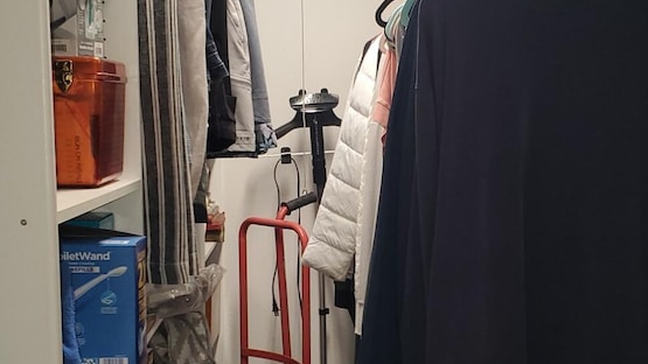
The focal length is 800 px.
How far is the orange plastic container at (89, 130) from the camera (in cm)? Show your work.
Edges: (89, 57), (89, 189)
Physical size ≈ 21.5 cm
Size in pixels = 189 − 57 = 132 px
Depth = focal length × physical size ÷ size in pixels = 800 × 21.5 ÷ 132 = 130.3 cm
